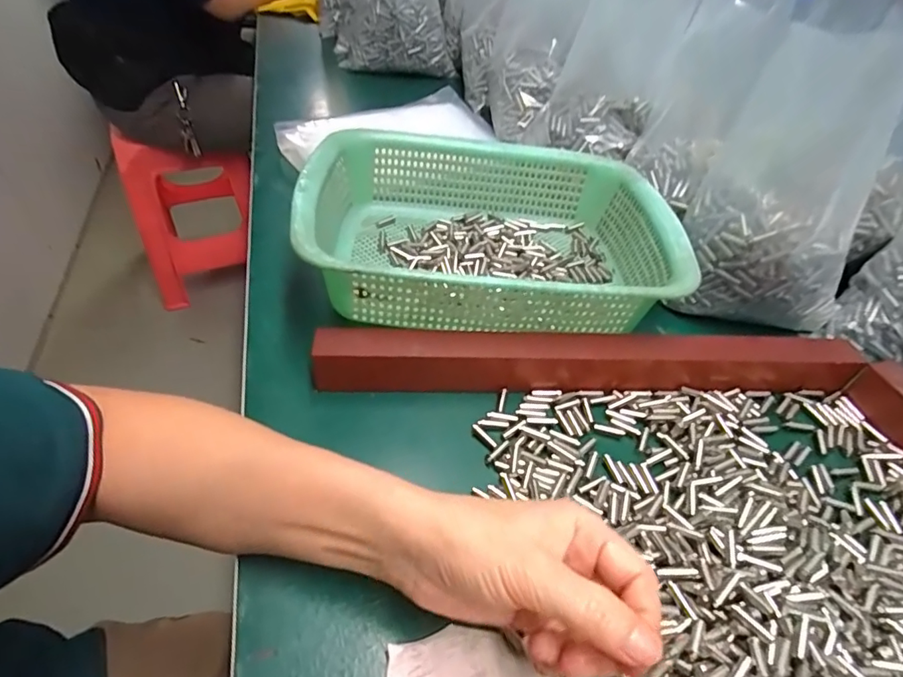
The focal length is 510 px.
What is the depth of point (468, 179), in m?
0.388
